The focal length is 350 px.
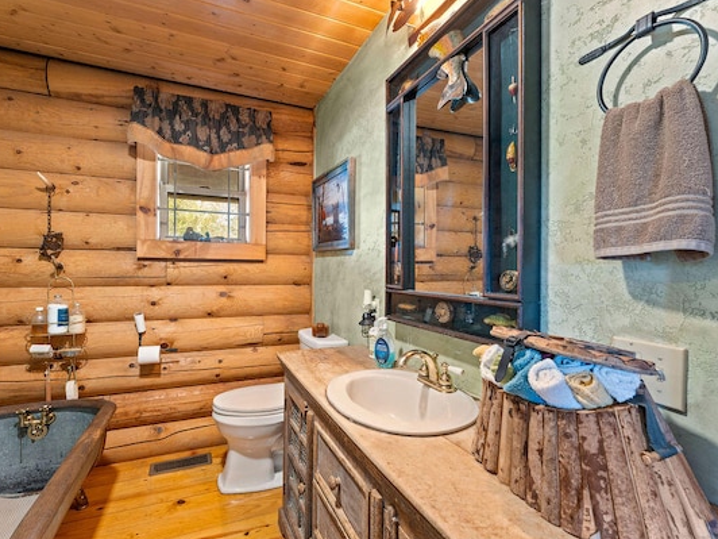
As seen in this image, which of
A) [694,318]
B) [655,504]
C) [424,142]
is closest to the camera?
[655,504]

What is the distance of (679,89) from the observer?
0.74 meters

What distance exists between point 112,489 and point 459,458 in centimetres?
219

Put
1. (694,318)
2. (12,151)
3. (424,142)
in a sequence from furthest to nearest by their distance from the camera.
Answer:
1. (12,151)
2. (424,142)
3. (694,318)

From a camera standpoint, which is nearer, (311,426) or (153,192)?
(311,426)

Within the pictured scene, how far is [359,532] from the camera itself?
99 cm

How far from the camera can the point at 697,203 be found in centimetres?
70

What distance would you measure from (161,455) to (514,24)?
2997 mm

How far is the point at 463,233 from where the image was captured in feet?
4.27

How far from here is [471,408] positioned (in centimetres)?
113

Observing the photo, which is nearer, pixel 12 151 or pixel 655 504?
pixel 655 504

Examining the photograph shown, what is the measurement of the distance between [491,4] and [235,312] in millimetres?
2315

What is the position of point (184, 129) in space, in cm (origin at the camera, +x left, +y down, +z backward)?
(124, -99, -237)

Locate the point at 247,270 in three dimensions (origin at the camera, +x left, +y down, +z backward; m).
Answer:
(0.87, 0.01, -2.64)

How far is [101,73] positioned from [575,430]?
3063 mm

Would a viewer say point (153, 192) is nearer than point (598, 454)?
No

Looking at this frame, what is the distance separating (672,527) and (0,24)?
3.25m

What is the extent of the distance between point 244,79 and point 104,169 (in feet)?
3.73

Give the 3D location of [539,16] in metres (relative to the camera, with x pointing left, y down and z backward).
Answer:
(-0.51, -0.73, -1.06)

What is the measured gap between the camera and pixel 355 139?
2.14 metres

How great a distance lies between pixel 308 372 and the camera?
1493mm

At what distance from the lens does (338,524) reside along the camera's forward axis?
3.60ft

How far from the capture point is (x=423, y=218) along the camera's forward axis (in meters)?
1.54
